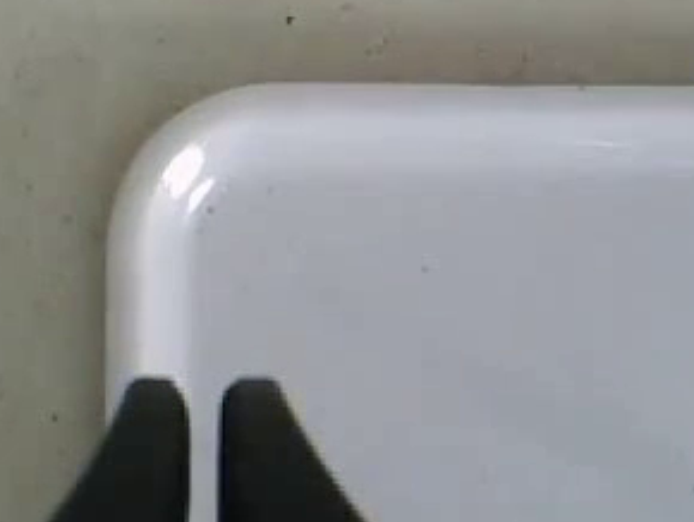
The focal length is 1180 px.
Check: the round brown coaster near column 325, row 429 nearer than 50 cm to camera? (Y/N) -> round brown coaster not found
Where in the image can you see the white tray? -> column 542, row 343
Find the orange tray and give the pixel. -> no orange tray visible
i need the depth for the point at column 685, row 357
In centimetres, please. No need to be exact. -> 27
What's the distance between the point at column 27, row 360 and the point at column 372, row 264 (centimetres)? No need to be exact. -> 7
